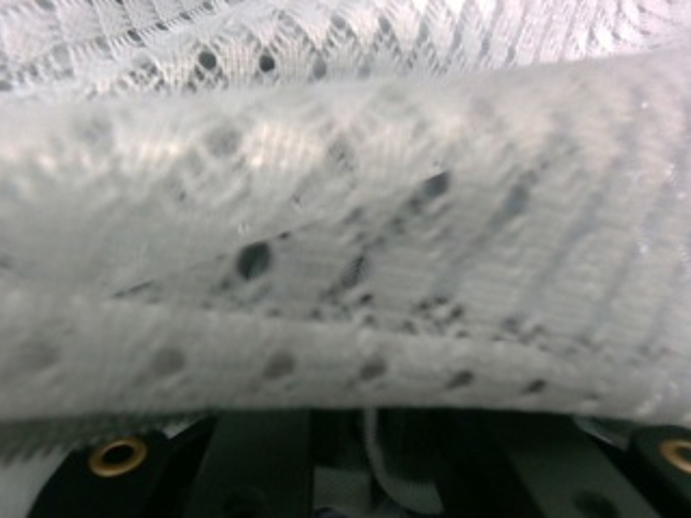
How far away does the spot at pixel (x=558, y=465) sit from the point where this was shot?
It's roughly 6.2 centimeters from the lens.
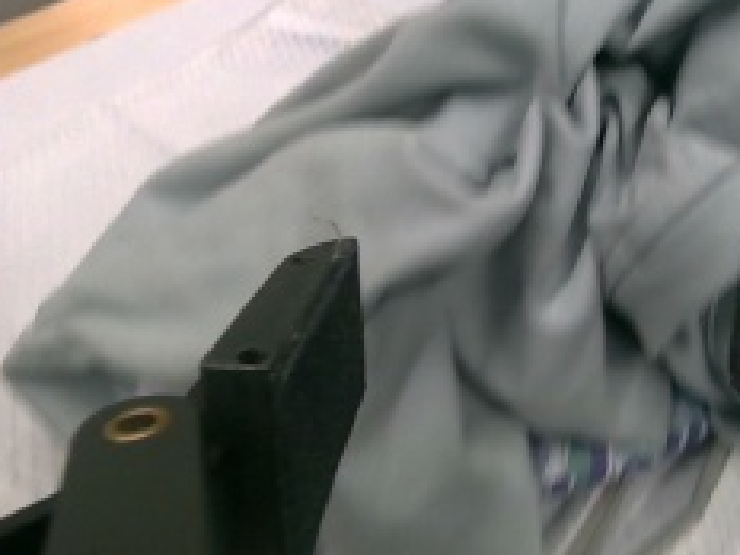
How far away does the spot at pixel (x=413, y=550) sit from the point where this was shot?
It's roughly 17.1 centimeters from the lens.
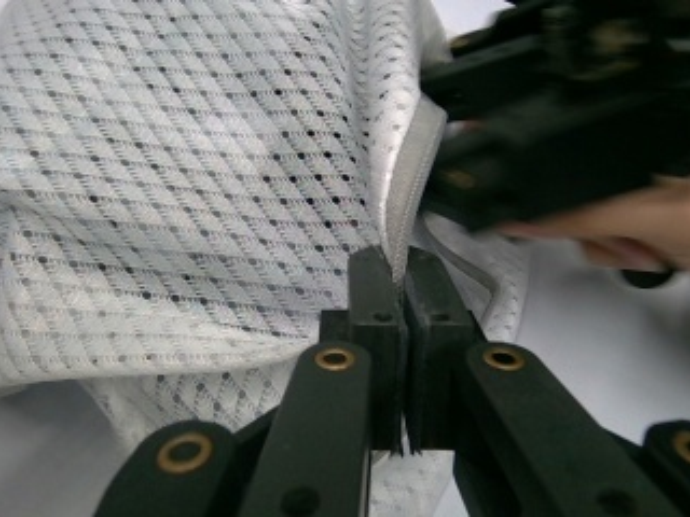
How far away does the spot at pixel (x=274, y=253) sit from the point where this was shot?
It's roughly 11.7 centimeters from the lens.
